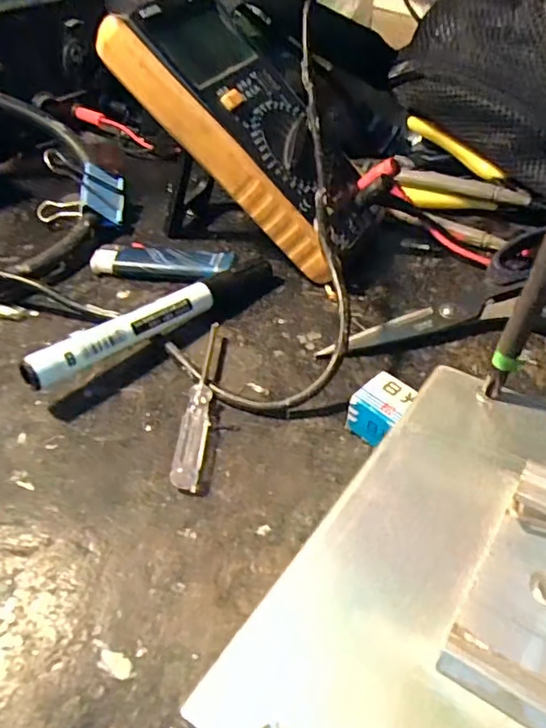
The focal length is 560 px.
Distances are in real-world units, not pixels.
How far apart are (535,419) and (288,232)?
0.187 m

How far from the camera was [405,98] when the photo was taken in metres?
0.394

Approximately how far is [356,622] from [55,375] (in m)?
0.174

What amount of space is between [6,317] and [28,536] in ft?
0.457

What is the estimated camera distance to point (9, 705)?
0.157 metres

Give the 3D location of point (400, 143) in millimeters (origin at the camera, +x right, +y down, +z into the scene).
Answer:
(100, -173, 436)

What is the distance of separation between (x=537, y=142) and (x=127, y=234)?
25.8cm

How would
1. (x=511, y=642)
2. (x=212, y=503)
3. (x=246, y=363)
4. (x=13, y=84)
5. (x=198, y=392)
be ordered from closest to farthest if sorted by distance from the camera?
(x=511, y=642) < (x=212, y=503) < (x=198, y=392) < (x=246, y=363) < (x=13, y=84)

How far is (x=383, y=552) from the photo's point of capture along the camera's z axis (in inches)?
4.48

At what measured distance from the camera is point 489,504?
0.121 m

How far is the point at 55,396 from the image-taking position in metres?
0.250

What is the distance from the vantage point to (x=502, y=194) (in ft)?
1.153

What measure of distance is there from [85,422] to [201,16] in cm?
22.5

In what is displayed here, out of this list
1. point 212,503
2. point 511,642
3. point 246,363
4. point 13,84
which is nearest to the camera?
point 511,642

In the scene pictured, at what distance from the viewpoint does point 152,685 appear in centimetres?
16.1

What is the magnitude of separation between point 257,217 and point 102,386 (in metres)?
0.121

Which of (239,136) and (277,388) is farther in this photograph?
(239,136)

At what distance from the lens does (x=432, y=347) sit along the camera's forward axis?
27.4cm

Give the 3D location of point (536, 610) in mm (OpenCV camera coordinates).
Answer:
(47, 44, 100)

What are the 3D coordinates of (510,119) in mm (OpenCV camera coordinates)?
(141, -146, 332)

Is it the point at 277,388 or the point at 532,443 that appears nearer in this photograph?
the point at 532,443

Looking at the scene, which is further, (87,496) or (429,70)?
(429,70)

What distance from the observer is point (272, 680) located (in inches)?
3.77
